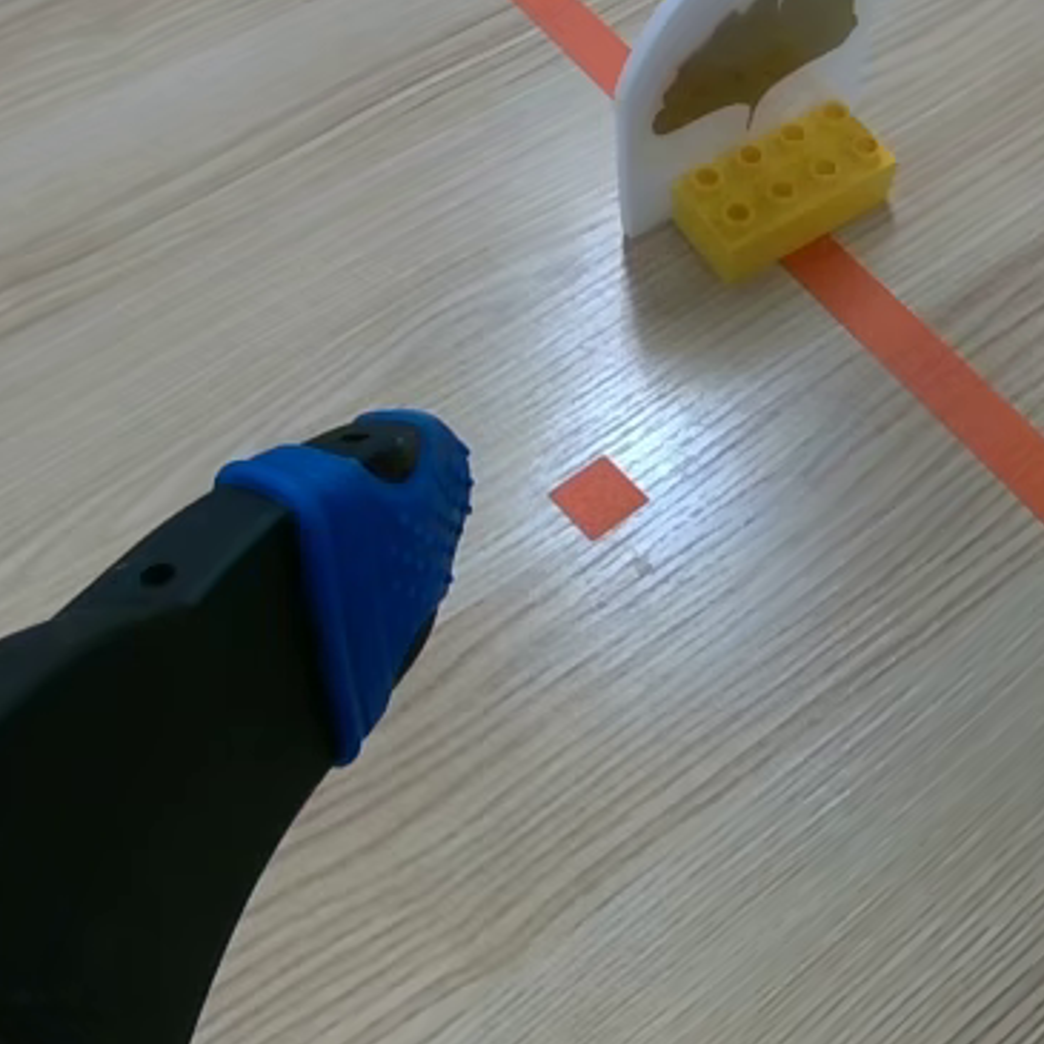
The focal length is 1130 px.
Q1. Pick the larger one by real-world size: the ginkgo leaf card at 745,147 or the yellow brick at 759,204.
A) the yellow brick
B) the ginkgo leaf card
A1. B

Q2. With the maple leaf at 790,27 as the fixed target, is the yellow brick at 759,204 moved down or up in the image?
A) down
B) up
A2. B

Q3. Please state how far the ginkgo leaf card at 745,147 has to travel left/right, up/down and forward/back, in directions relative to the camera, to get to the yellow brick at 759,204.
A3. 0.4 centimeters right / 1.9 centimeters down / 0.7 centimeters back

